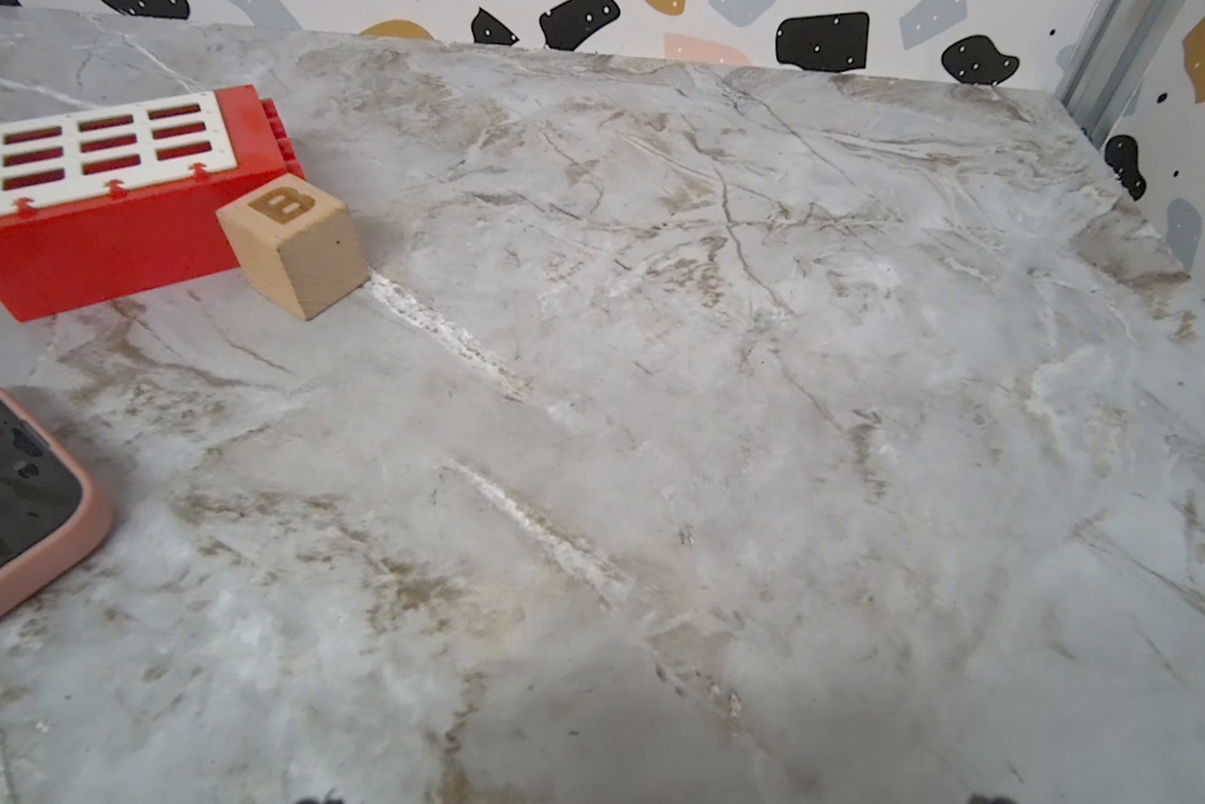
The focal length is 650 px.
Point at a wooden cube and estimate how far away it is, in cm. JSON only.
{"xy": [287, 228], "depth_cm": 20.9}
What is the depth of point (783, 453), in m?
0.210
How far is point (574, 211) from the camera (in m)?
0.278
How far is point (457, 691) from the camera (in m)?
0.157
